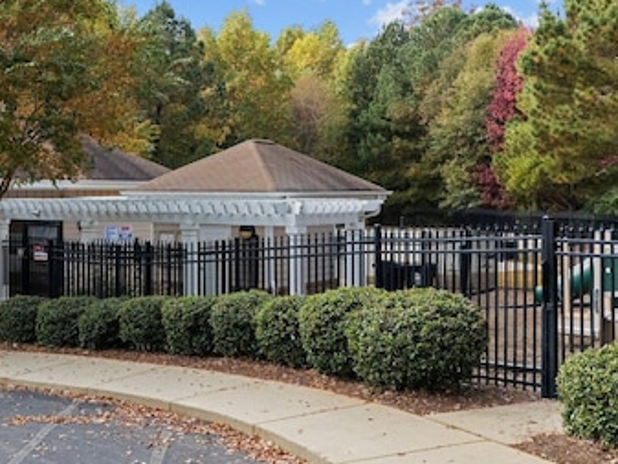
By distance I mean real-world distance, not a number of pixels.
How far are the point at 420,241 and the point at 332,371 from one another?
1.74 meters

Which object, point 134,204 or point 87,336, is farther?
point 134,204

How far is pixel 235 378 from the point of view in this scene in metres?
9.84

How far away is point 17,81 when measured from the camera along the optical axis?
12095 millimetres

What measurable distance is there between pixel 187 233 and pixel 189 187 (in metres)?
3.02

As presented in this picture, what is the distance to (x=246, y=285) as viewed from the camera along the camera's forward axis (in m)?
13.0

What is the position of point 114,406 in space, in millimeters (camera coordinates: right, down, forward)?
(-2066, 1855, 8983)

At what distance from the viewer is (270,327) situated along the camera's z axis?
33.2 ft

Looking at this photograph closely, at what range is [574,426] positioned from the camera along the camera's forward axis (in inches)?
283

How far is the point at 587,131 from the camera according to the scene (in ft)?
72.6

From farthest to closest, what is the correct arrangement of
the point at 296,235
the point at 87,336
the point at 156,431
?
the point at 296,235, the point at 87,336, the point at 156,431

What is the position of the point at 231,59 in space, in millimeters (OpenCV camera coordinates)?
(-3925, -8760, 43423)

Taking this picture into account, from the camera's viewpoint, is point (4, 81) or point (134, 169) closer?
point (4, 81)

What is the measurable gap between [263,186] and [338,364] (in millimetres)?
9637

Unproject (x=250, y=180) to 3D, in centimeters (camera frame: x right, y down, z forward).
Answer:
(-131, -114, 1898)

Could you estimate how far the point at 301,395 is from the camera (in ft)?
29.3

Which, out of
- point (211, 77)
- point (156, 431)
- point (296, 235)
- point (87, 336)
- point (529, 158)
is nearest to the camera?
point (156, 431)

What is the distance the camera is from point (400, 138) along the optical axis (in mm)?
42880

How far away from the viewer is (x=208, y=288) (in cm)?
1442

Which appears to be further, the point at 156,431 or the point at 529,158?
the point at 529,158

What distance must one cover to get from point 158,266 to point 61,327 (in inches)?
81.2

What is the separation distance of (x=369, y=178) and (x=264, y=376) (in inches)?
1361

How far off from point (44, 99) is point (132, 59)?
272 centimetres
